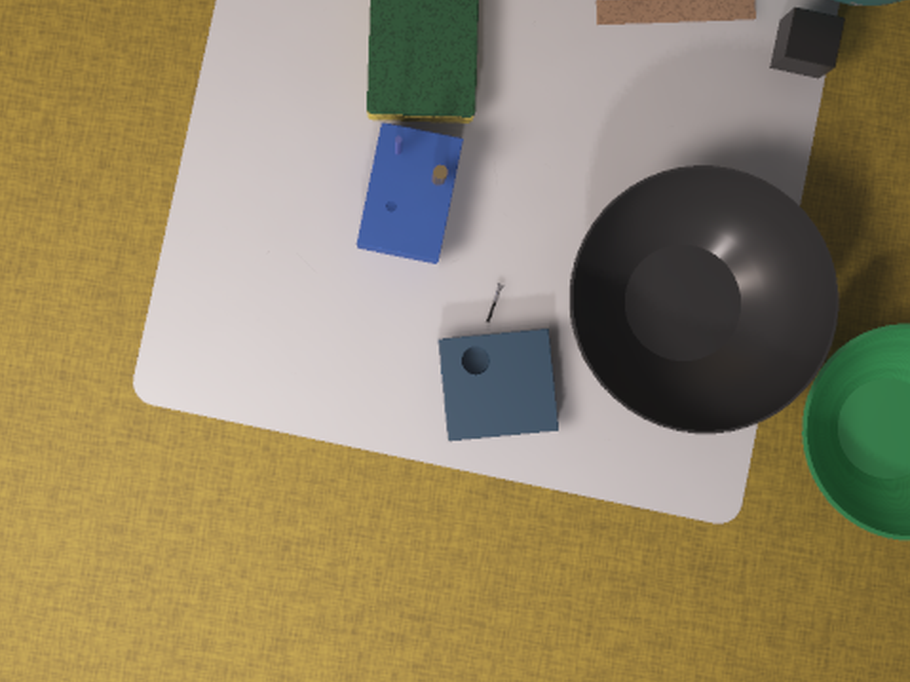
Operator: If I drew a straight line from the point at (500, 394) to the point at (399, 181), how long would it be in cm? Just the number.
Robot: 15
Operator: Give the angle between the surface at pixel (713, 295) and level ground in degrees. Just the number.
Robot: 0
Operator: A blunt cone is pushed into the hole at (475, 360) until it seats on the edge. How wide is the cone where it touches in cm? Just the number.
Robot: 2
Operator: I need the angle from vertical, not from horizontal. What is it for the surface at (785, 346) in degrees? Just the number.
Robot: 42
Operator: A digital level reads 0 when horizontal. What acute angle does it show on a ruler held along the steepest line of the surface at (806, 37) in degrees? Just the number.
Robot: 0
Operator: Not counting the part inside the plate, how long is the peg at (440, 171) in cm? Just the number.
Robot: 3
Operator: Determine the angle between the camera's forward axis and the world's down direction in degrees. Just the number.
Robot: 3
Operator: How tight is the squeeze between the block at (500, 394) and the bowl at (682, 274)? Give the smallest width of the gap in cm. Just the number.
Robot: 2
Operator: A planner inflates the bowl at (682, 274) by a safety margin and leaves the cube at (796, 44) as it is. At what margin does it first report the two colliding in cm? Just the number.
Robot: 9
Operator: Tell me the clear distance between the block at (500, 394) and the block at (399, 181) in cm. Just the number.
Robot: 5
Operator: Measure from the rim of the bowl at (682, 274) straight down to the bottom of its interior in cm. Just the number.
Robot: 6
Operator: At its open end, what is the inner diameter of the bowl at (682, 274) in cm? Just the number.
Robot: 16
